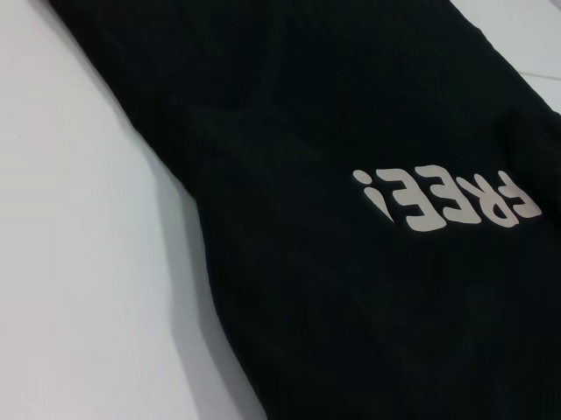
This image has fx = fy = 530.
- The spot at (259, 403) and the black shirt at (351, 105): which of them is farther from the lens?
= black shirt at (351, 105)
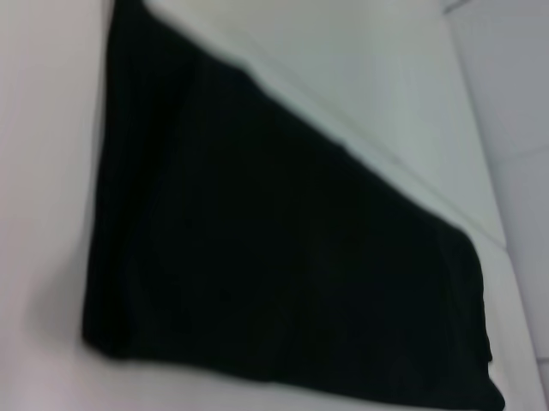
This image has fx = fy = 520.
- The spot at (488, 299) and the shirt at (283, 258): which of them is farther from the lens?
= spot at (488, 299)
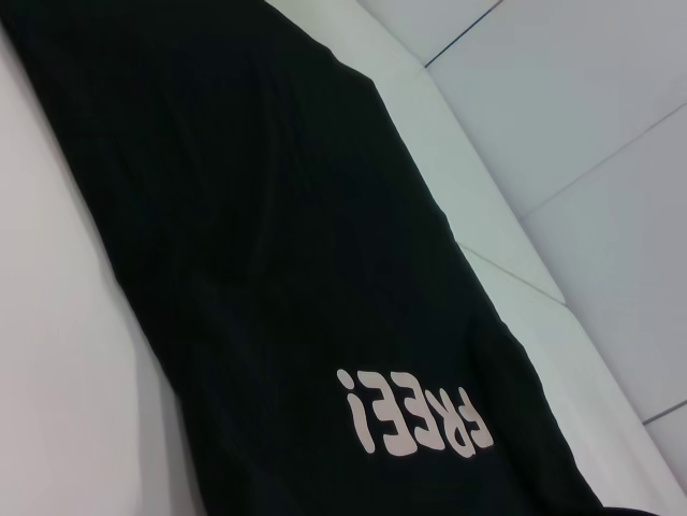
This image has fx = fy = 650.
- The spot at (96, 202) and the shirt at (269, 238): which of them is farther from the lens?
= shirt at (269, 238)
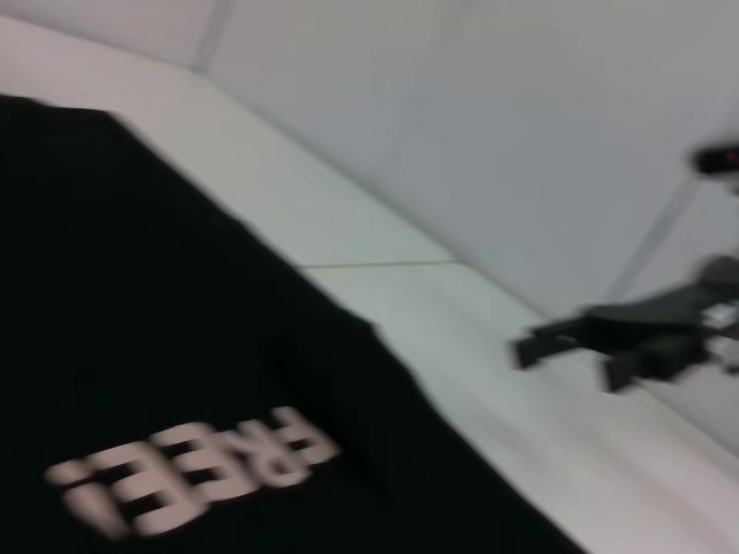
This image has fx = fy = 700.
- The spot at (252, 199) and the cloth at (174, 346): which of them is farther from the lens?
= spot at (252, 199)
